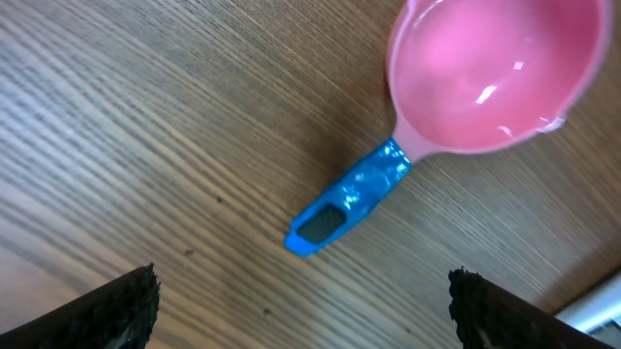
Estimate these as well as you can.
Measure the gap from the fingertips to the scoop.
12.9 centimeters
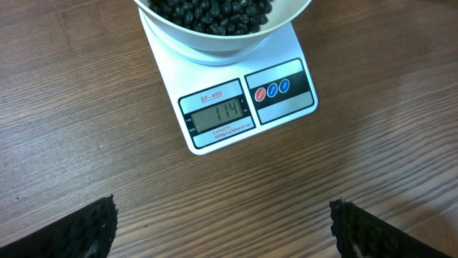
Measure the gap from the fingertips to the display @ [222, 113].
15.4 centimeters
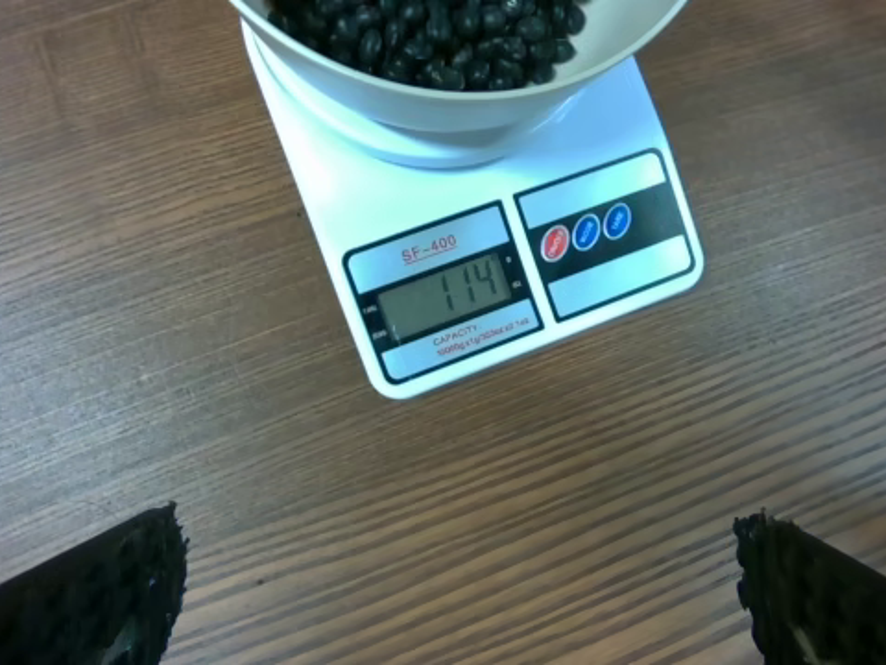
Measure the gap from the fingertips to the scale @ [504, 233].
16.5 centimeters
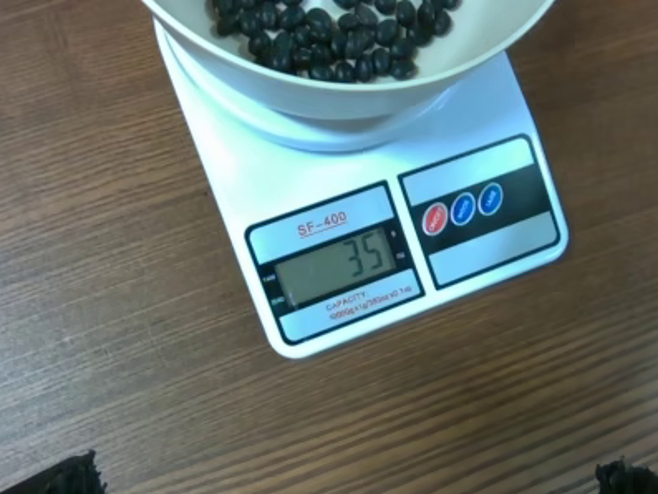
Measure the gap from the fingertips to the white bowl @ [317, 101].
12.6 centimeters
